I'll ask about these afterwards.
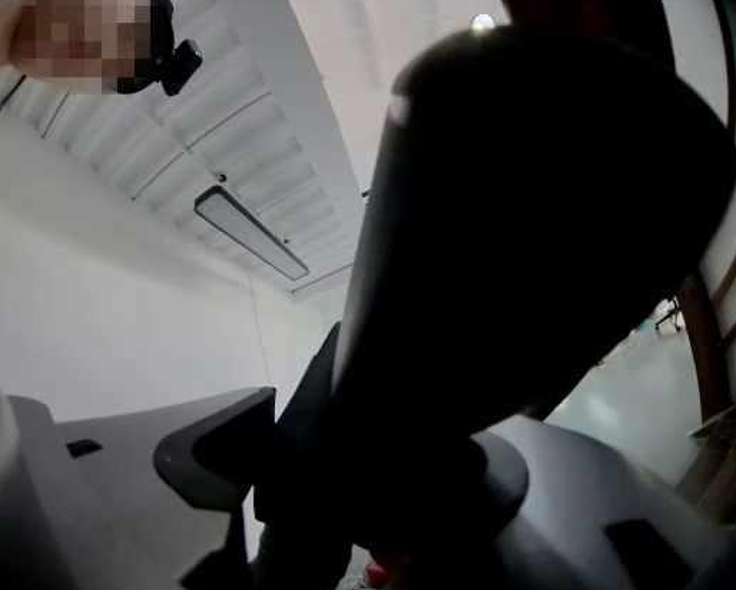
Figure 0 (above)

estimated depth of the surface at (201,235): 149cm
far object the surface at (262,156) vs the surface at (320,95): the surface at (262,156)
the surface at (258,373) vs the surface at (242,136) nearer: the surface at (242,136)
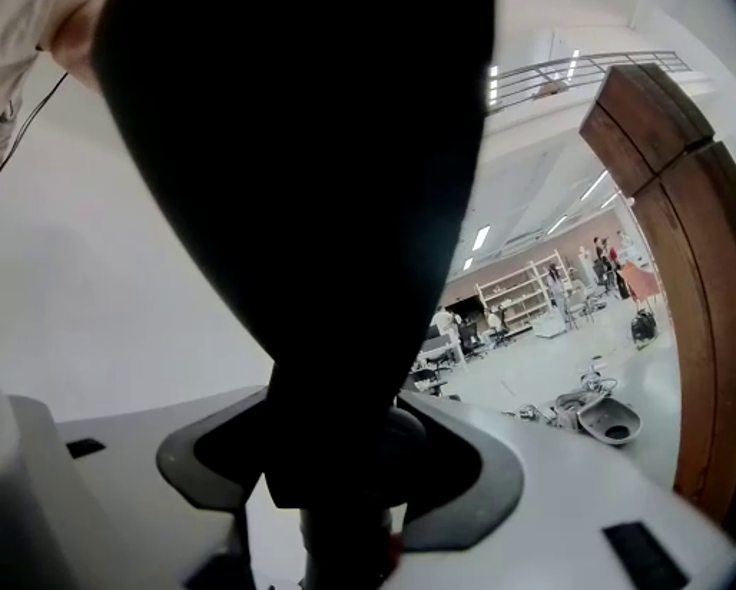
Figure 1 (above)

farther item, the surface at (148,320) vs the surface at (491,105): the surface at (491,105)
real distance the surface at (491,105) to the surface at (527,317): 551cm
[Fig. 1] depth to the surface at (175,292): 66cm
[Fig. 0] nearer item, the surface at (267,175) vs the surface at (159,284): the surface at (159,284)
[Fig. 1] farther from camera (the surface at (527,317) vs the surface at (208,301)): the surface at (527,317)
